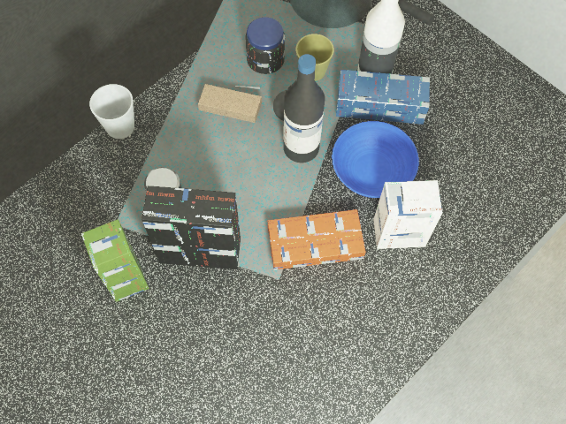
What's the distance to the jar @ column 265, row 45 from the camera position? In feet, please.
5.0

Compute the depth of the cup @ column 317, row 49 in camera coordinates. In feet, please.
5.3

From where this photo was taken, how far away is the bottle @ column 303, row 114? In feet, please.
4.4

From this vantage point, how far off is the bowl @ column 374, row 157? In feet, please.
5.0

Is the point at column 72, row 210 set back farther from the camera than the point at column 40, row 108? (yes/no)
No

